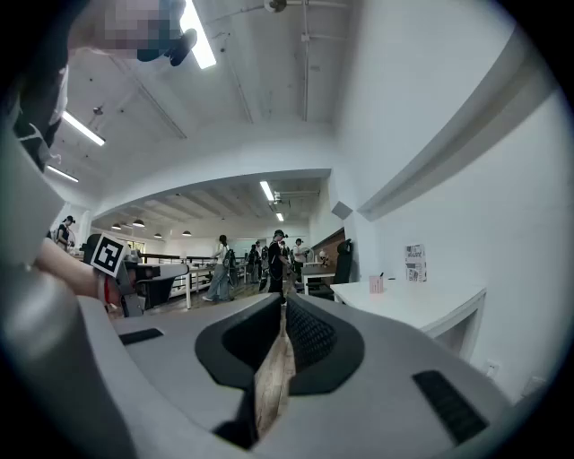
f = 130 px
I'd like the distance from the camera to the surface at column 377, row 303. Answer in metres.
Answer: Approximately 0.517 m.
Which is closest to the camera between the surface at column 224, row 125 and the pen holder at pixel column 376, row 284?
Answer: Looks like the pen holder at pixel column 376, row 284.
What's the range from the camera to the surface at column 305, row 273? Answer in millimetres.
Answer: Estimated at 2066 mm.
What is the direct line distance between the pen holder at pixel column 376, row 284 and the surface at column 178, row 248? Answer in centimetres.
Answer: 661.8 cm
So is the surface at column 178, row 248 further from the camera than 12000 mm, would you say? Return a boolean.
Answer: false
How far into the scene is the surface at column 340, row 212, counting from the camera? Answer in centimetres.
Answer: Maybe 175.8 cm.
